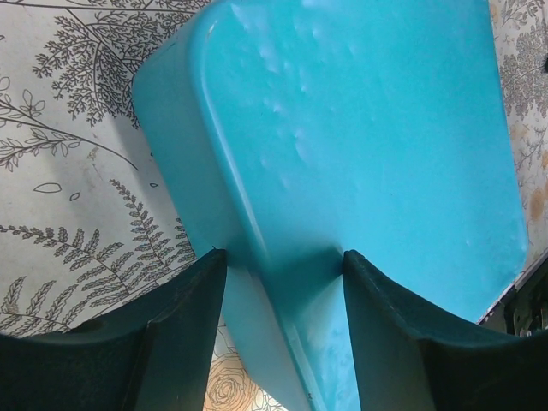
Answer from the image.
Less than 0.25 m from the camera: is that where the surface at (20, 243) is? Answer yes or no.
yes
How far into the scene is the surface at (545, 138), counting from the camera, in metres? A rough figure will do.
around 0.41 m
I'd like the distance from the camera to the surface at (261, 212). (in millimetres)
around 123 mm
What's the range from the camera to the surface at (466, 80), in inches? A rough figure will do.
around 7 in
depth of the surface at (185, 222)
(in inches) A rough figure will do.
around 7 in
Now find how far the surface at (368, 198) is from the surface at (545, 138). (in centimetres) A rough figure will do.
around 39 cm
